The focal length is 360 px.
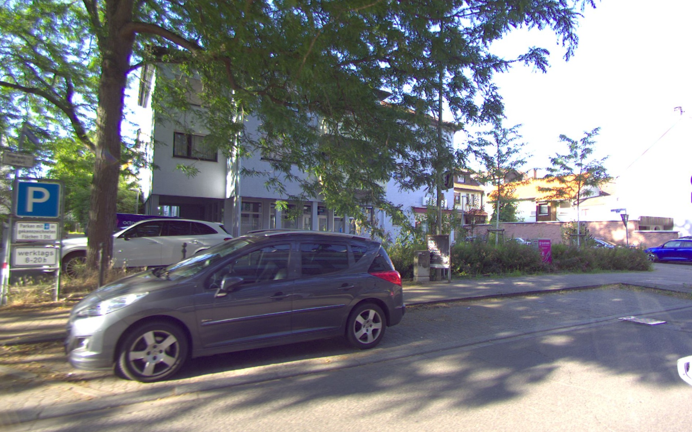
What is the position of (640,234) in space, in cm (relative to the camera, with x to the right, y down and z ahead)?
(2094, 125, 2538)

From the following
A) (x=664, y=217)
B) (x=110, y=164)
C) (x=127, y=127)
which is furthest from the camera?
(x=664, y=217)

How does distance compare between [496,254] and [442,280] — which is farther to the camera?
[496,254]

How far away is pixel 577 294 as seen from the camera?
30.0 feet

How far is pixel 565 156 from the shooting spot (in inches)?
704

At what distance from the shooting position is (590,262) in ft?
45.7

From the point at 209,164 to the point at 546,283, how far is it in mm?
16474

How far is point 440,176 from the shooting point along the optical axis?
6044mm

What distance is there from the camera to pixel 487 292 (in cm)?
864

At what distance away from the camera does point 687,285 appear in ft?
32.3

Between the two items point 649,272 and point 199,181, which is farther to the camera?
point 199,181

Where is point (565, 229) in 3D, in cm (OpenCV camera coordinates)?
(1259, 72, 2056)

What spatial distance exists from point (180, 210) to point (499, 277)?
22383 mm

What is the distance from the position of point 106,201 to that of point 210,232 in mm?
2948

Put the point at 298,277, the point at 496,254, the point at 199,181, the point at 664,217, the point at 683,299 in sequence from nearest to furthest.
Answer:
the point at 298,277, the point at 683,299, the point at 496,254, the point at 199,181, the point at 664,217

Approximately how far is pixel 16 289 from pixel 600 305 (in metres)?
13.4

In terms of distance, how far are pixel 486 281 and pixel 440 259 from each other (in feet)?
5.04

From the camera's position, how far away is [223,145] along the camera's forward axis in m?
5.52

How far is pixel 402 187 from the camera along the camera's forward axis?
10049 millimetres

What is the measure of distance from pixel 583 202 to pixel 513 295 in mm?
30814

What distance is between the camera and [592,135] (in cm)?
1764

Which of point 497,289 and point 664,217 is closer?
point 497,289

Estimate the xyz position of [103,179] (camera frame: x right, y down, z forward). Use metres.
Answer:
(-5.37, -0.78, 7.97)
